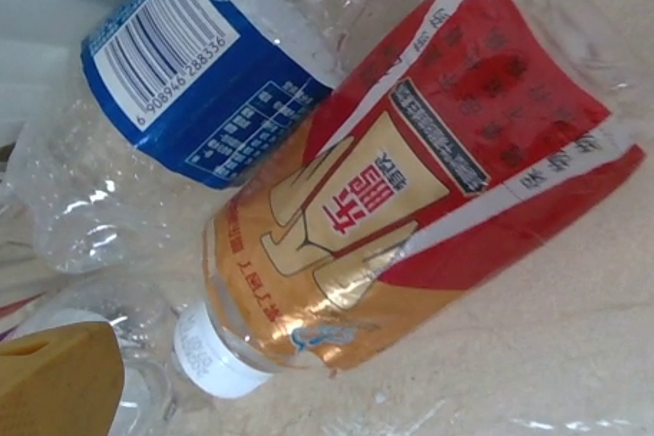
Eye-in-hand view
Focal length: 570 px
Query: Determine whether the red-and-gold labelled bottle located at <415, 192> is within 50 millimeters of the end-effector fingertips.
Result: Yes
